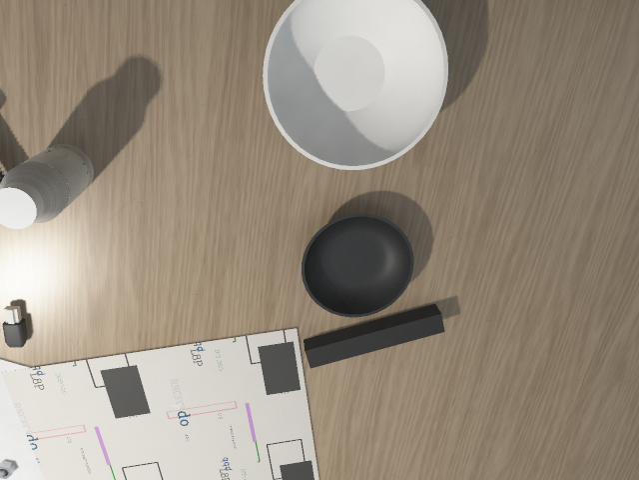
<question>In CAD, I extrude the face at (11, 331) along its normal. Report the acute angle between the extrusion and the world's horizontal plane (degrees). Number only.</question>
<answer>90</answer>
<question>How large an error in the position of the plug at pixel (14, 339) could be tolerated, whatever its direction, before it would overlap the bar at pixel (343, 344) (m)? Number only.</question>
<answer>0.27</answer>
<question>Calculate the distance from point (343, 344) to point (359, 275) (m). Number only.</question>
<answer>0.07</answer>
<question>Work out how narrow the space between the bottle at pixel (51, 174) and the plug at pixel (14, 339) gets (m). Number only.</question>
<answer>0.12</answer>
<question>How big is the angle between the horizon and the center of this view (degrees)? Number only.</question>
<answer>67</answer>
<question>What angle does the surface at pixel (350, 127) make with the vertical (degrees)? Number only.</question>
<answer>59</answer>
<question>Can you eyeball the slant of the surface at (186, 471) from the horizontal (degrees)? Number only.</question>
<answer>0</answer>
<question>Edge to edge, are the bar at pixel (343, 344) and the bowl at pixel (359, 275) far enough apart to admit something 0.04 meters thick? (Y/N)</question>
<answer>N</answer>
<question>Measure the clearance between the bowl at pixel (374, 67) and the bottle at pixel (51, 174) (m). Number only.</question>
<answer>0.16</answer>
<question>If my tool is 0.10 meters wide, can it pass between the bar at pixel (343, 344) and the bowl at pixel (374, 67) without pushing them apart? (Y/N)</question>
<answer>Y</answer>
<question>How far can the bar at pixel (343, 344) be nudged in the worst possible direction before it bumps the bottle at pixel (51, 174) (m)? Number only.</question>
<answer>0.25</answer>
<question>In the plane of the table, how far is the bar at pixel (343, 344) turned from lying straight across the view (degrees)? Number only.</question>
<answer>14</answer>
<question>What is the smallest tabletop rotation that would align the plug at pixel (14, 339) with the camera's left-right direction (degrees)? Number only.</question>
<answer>86</answer>
